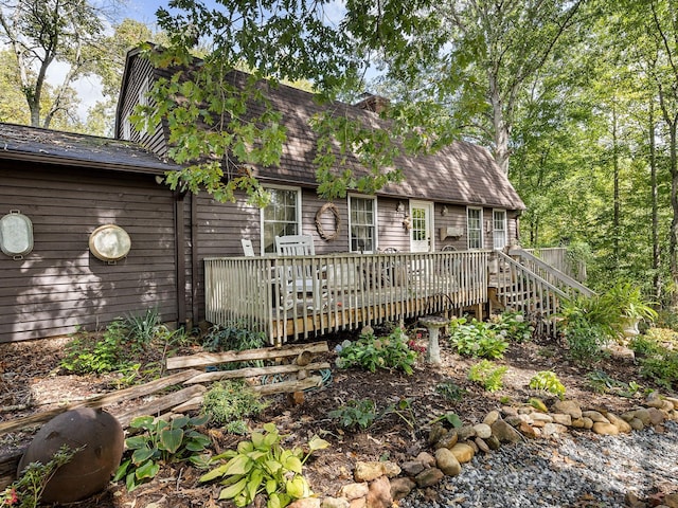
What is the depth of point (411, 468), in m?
2.484
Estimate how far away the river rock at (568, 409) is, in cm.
355.5
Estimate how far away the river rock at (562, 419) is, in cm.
338.5
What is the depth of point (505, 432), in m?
3.072
